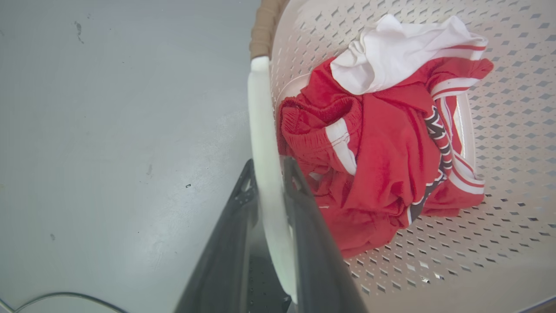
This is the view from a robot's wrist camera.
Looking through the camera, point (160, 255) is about 15.7 inches away.
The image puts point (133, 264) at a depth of 15.7 inches.
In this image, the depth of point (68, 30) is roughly 15.2 inches.
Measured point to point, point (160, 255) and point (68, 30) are 18.6 inches apart.
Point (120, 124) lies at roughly 16.0 inches from the camera.
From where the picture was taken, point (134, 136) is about 16.0 inches away.
